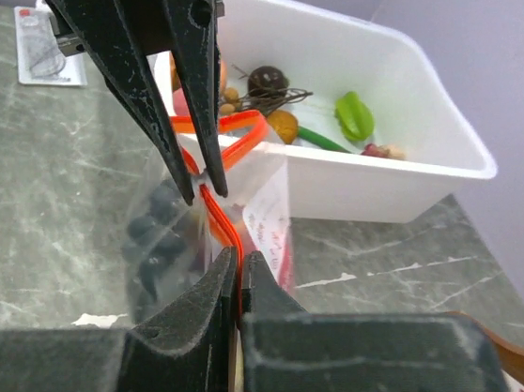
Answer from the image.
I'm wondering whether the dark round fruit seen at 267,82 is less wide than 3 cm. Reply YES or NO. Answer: NO
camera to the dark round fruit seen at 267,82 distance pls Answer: 60.9 cm
